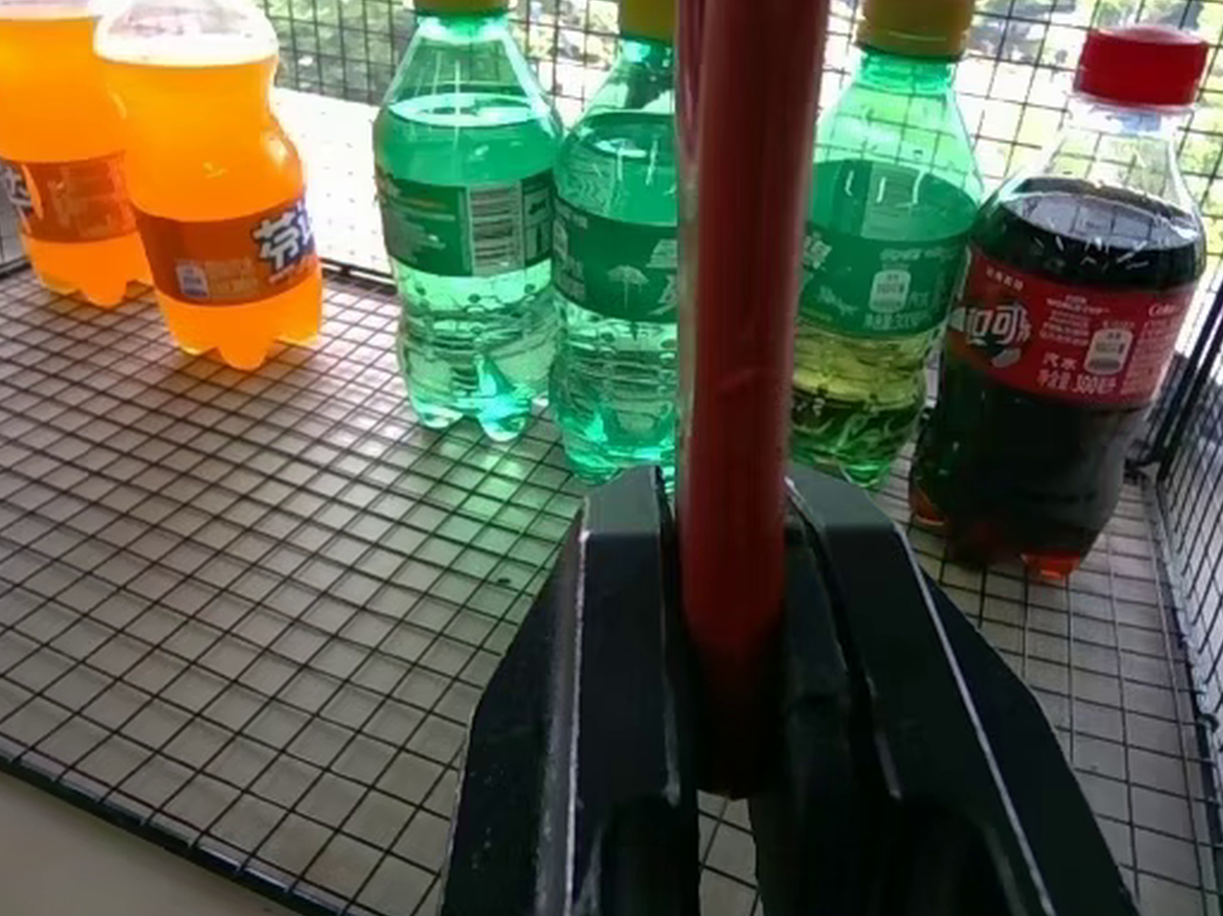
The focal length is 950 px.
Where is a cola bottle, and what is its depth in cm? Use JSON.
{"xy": [1085, 254], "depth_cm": 24.1}
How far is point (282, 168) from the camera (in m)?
0.35
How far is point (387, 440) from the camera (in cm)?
33.9
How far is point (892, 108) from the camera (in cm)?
26.7
